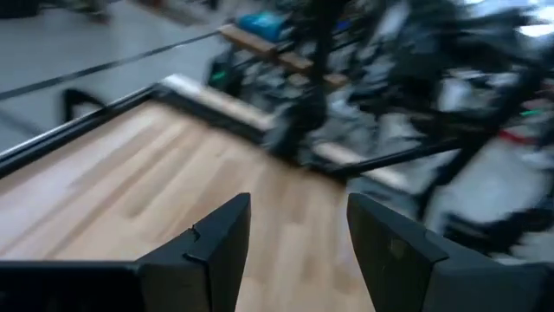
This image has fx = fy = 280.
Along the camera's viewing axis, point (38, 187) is 39.7 cm out.
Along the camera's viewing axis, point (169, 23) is 404.9 cm out.
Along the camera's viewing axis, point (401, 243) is 6.9 cm out.
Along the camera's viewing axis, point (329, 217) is 58.7 cm out.
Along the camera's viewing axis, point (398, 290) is 7.1 cm out.
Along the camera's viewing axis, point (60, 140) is 46.6 cm out.
